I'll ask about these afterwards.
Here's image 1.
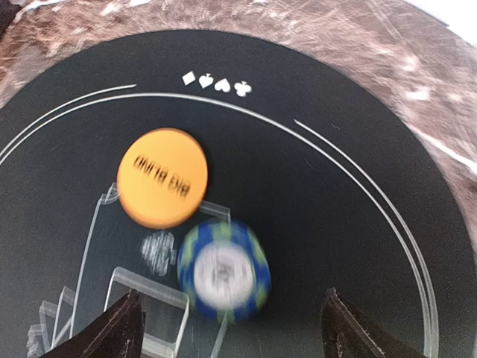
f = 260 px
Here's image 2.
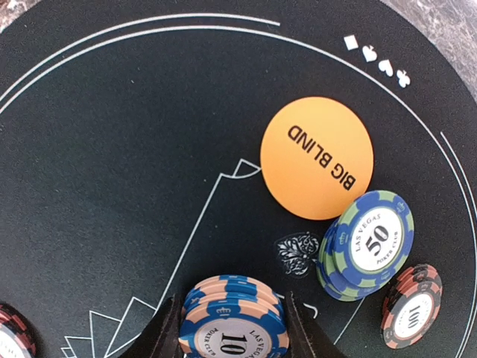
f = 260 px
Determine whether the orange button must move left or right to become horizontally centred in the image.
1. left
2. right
1. left

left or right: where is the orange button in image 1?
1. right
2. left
2. left

